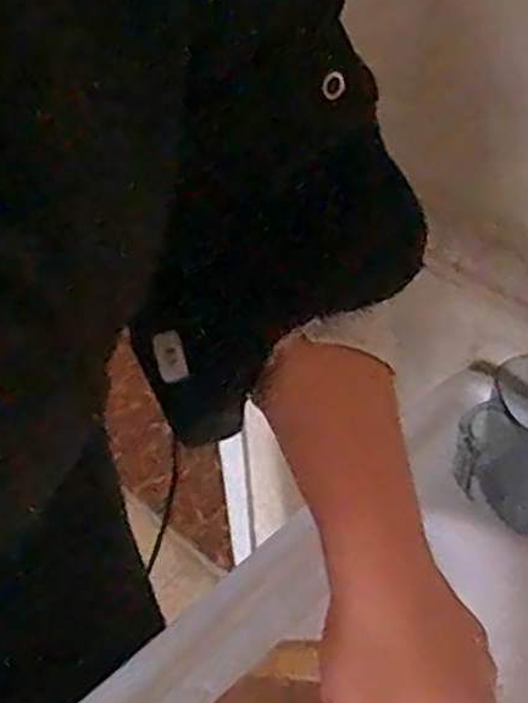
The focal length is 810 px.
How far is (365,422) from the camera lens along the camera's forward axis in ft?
1.123

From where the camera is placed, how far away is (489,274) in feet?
1.844

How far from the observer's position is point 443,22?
502mm

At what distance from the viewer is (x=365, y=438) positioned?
340mm

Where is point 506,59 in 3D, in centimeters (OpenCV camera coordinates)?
(14.8, -17.7, 48.6)

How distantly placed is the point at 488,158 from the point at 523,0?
99mm

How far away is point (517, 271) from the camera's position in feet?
1.783

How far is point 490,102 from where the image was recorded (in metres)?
0.505

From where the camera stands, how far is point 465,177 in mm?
541

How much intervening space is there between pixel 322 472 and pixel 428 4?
321 millimetres

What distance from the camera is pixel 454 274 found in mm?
580

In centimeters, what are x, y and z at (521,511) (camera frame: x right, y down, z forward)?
(16.8, 10.4, 50.8)

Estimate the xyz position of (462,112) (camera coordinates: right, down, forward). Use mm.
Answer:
(130, -154, 521)

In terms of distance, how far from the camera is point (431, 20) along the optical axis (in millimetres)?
506

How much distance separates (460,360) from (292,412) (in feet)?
0.971

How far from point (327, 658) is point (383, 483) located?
74mm
